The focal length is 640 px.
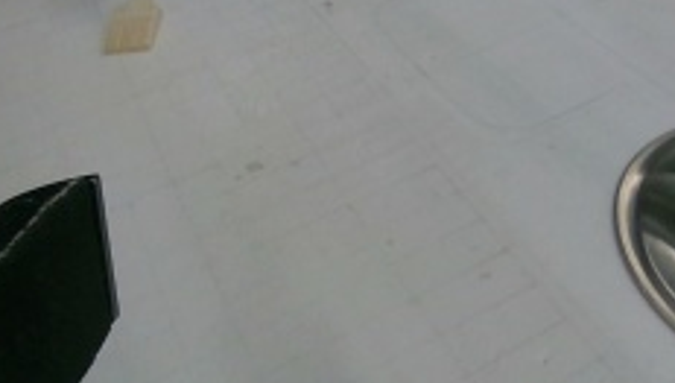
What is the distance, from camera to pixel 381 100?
0.349 metres

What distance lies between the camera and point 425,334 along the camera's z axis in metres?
0.257

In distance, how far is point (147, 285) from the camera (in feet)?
0.938

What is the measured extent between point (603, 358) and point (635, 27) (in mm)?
216

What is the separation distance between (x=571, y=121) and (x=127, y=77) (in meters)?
0.258

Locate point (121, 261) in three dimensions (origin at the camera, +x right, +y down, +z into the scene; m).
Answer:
(-0.100, 0.032, 0.296)

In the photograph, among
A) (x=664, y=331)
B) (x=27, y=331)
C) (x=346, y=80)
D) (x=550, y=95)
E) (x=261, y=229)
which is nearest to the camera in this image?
(x=27, y=331)

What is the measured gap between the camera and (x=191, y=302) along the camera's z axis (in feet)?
0.911

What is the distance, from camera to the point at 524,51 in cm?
36.4

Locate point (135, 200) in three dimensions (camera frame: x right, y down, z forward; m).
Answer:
(-0.101, 0.004, 0.319)

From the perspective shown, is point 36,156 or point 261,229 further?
point 36,156

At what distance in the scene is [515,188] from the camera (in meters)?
0.301

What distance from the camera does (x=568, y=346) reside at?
248mm

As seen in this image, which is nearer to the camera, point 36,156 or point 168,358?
point 168,358

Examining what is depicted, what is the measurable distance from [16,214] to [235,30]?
346 millimetres

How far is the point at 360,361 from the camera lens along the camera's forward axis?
0.829ft

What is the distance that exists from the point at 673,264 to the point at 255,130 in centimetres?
21.1

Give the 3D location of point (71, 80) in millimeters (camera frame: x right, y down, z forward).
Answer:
(-163, -68, 388)

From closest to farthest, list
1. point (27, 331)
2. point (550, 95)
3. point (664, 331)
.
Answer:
1. point (27, 331)
2. point (664, 331)
3. point (550, 95)

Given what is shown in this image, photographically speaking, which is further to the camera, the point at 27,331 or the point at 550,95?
the point at 550,95

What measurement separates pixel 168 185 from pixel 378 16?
0.570 feet

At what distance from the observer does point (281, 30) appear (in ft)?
1.317

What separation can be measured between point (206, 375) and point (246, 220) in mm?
77
